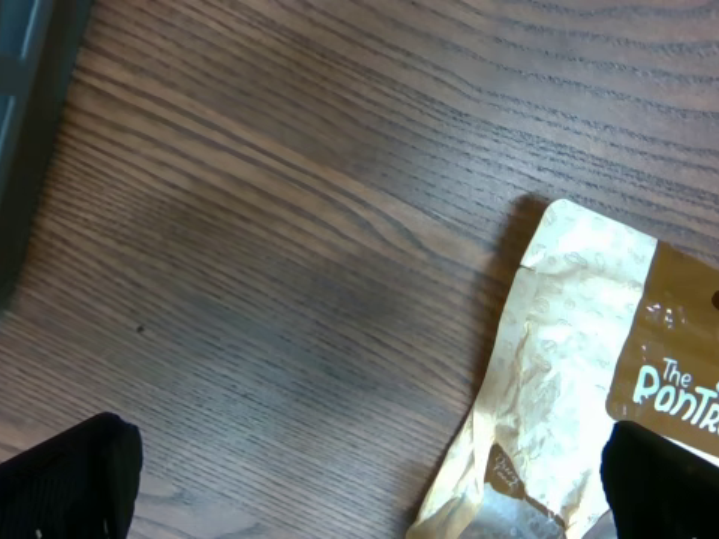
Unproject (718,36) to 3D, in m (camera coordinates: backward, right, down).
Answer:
(-0.180, 0.136, -0.088)

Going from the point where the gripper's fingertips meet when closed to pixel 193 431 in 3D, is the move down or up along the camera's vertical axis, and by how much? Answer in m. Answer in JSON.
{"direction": "down", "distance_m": 0.041}

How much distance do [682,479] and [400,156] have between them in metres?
0.148

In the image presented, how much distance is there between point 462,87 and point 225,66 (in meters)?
0.093

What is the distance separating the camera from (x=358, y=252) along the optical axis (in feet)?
0.665

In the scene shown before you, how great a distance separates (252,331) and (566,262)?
0.130 meters

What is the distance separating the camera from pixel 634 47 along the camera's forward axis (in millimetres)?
182

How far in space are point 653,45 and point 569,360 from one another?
12.4 cm

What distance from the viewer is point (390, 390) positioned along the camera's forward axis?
0.214m

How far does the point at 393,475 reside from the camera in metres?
0.222

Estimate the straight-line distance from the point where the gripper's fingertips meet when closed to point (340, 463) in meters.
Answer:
0.139

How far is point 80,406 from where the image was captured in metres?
0.224

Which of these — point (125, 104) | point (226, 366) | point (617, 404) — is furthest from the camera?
point (226, 366)

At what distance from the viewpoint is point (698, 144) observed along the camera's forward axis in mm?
188

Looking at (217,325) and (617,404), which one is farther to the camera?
(217,325)

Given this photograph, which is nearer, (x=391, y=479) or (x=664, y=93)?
(x=664, y=93)

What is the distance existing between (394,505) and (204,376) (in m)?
0.106

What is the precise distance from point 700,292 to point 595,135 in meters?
0.071

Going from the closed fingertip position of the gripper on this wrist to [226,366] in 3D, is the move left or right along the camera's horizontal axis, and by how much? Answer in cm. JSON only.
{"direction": "left", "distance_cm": 5.9}

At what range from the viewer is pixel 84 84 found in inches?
7.63

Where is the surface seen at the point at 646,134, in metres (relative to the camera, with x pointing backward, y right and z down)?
(-0.188, 0.113, -0.053)

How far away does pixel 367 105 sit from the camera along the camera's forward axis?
19.1 centimetres

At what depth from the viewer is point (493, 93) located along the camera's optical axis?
188 millimetres

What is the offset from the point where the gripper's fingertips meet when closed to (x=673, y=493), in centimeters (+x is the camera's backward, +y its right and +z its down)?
(2.1, 4.8, 0.1)

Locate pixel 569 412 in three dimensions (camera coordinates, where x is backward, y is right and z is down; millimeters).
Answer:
(-171, 75, 51)

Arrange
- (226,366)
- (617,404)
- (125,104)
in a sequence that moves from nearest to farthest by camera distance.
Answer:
1. (617,404)
2. (125,104)
3. (226,366)

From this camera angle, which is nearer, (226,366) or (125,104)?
(125,104)
